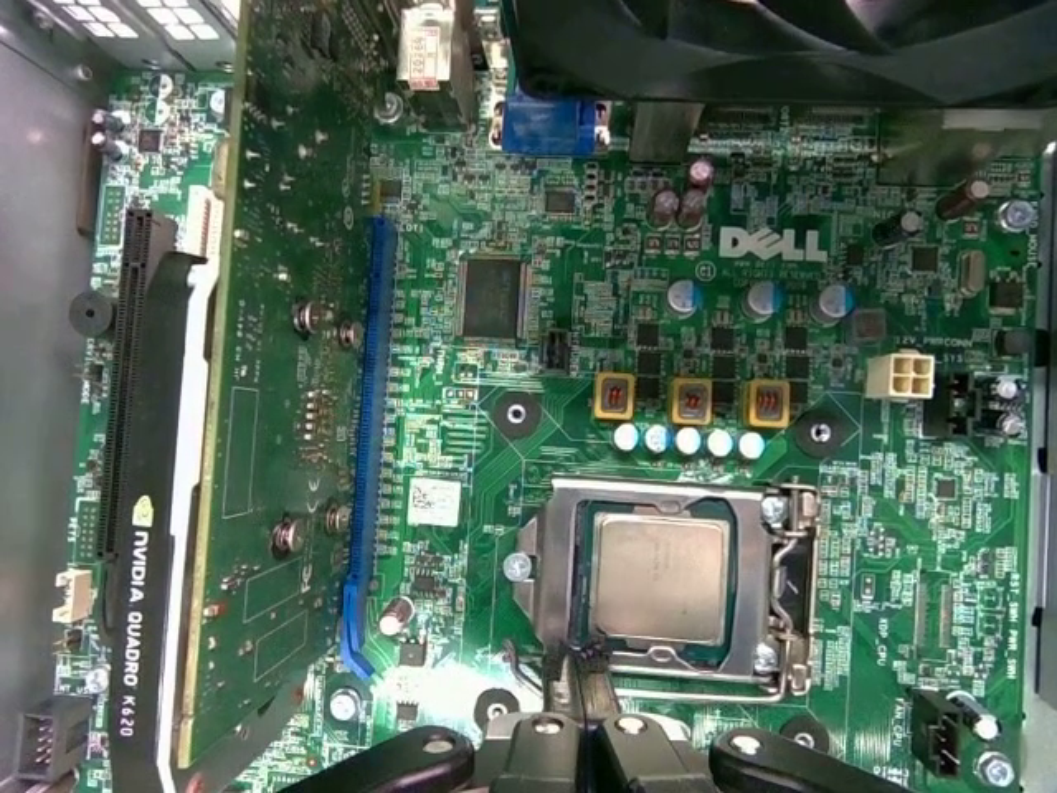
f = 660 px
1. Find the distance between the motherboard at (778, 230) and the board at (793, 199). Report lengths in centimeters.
0.9 cm
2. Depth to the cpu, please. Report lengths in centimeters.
15.7 cm
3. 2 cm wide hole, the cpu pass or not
no
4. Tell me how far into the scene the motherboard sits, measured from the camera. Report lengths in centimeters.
16.3 cm
